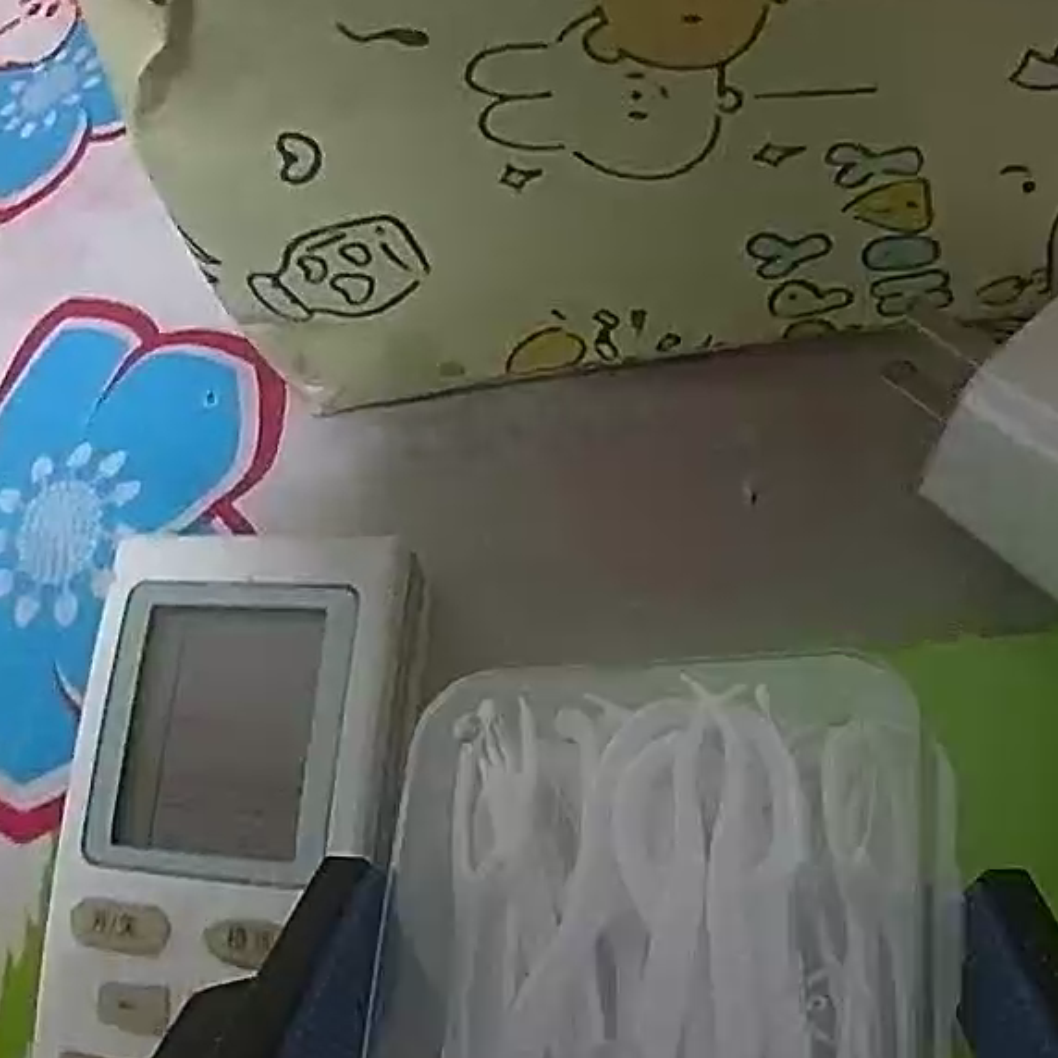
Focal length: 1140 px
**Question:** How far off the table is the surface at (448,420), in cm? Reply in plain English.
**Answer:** It's 0.0 cm up.

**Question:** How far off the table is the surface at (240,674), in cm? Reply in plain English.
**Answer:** It's 1.8 cm up.

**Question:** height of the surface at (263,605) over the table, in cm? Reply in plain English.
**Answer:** It's 1.8 cm up.

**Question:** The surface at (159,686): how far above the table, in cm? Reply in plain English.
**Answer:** Its height is 1.8 cm.

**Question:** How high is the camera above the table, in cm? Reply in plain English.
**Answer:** It's 15.0 cm up.

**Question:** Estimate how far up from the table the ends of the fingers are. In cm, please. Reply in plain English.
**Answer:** The tips are 1.6 cm up.

